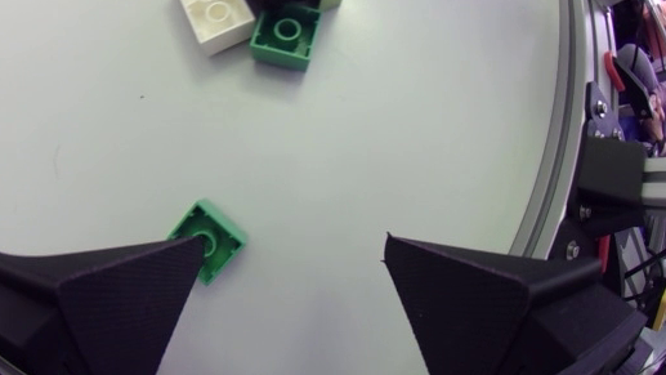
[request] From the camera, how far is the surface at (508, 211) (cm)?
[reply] 19.0 cm.
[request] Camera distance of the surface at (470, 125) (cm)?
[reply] 18.0 cm.
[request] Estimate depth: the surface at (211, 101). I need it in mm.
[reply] 148 mm.
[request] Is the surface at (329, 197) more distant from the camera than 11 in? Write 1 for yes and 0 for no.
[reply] 0
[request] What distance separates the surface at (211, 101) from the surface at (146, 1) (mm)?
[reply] 92 mm.
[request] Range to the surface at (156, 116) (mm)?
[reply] 142 mm.
